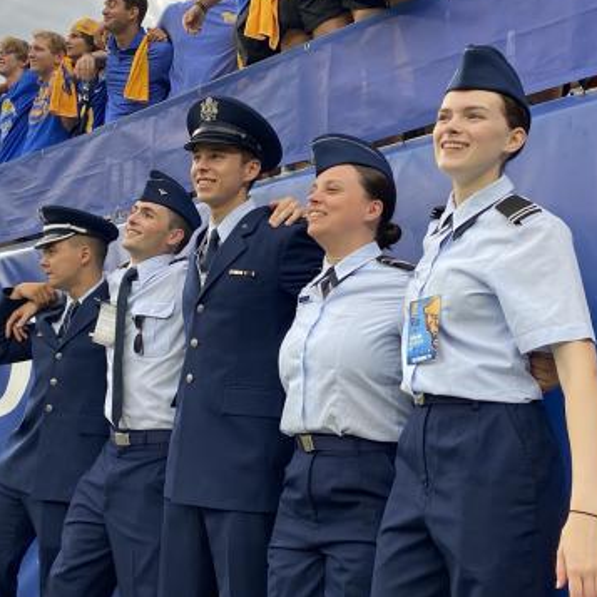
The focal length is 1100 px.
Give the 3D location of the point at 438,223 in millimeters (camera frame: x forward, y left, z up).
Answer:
(2393, -302, 162)

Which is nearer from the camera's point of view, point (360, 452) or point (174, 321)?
point (360, 452)

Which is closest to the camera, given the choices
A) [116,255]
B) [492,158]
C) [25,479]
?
[492,158]

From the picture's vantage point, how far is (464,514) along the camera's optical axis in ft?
6.68

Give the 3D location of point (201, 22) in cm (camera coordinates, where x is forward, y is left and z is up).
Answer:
(482, 43, 122)

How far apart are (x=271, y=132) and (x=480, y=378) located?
1161 mm

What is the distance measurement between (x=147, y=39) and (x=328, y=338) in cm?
311

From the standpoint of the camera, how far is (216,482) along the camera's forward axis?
8.73ft

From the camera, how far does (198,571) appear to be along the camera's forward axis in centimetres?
276

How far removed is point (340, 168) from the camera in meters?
2.63

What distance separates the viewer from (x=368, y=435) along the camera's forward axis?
241 cm

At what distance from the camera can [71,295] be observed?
3620 mm

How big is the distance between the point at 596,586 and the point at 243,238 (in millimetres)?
1301

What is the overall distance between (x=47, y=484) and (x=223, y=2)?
2.42 meters

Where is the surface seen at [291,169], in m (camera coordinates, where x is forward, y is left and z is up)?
(3.52, 0.02, 0.41)

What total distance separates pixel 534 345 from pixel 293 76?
5.36ft

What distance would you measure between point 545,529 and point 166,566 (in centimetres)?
111

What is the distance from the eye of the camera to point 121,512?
121 inches

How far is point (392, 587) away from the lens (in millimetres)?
2155

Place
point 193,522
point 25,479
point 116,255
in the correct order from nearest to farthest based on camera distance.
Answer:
point 193,522
point 25,479
point 116,255

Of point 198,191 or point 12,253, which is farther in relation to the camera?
point 12,253

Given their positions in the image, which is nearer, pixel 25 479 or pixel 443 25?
pixel 443 25

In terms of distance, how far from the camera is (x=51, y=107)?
5657mm
